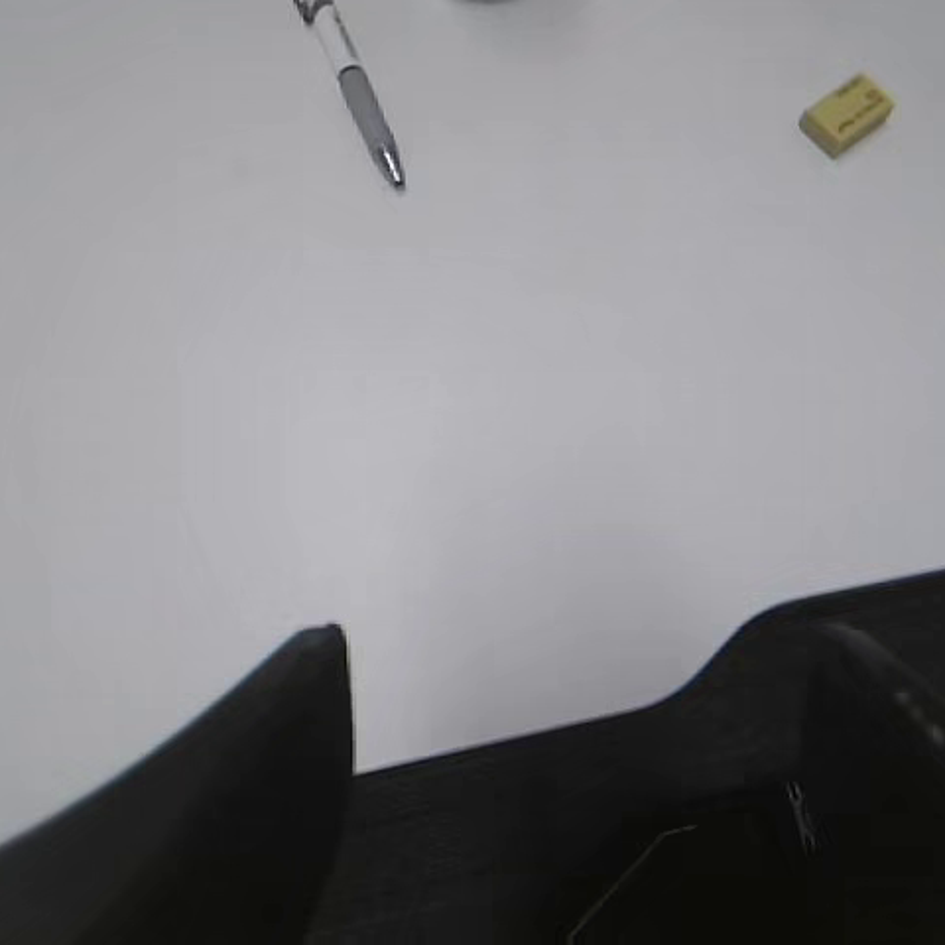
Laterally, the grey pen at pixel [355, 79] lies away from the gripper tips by 0.085 m left.
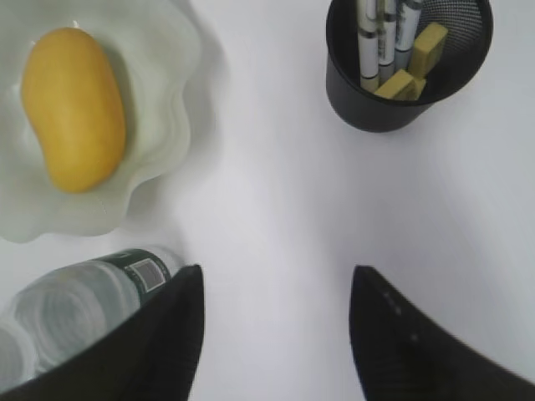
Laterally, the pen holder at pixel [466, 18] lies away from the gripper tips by 0.102 m right.
